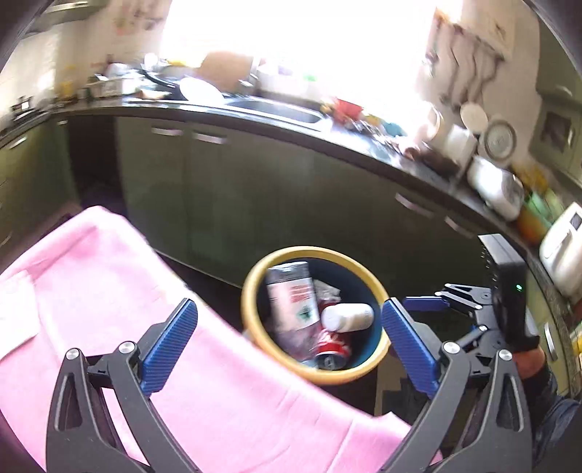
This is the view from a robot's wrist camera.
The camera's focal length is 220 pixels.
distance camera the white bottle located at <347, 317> approximately 31.0 centimetres
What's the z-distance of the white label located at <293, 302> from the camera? approximately 28.6 centimetres
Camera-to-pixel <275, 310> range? approximately 28.9 centimetres
